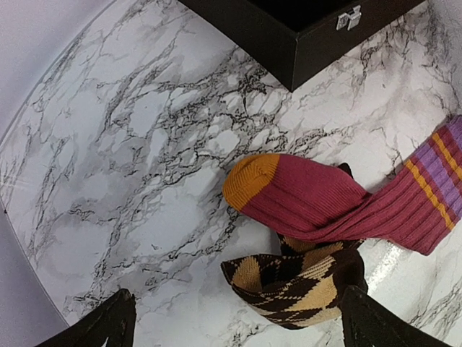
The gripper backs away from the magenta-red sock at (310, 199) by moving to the left.
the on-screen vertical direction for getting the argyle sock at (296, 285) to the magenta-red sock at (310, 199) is up
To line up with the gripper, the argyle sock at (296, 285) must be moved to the left in this image.
